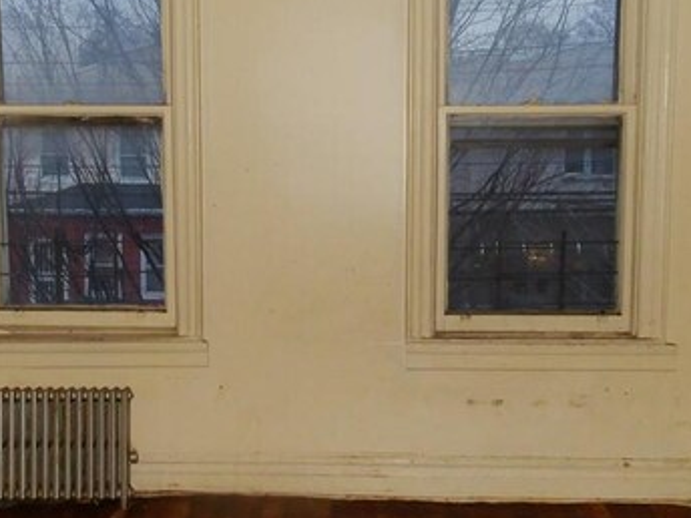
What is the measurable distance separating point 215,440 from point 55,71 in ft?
4.95

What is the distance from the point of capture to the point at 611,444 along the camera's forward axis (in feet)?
10.9

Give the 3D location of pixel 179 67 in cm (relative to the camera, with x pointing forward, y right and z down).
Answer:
(318, -60, -69)

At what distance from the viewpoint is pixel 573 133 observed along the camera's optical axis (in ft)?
10.8

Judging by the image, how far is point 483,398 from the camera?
3.29 m

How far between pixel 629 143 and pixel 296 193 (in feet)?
3.98

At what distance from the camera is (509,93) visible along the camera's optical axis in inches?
129

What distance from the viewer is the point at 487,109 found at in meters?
3.22

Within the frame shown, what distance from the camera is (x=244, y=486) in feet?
10.9

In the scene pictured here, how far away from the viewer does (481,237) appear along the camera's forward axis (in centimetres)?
334

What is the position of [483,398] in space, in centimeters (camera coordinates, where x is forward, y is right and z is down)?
(329, 50, 51)

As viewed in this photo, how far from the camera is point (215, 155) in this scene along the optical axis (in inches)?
126

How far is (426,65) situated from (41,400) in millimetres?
1846

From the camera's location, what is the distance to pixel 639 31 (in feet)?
10.5

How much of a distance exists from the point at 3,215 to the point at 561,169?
211 centimetres

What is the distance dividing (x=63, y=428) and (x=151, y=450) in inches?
13.2

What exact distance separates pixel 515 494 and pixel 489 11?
1778 mm

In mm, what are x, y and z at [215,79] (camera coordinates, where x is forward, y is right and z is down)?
(3166, -466, -646)
